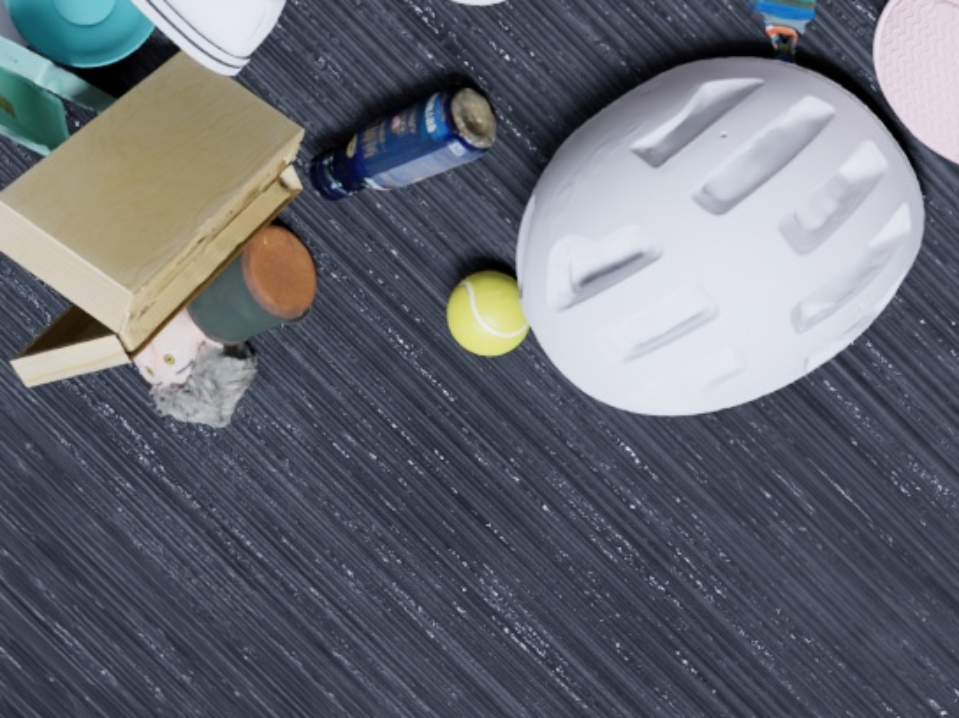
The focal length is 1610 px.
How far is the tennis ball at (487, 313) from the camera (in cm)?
124.9
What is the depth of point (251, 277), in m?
1.310
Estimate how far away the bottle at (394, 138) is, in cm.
121.6
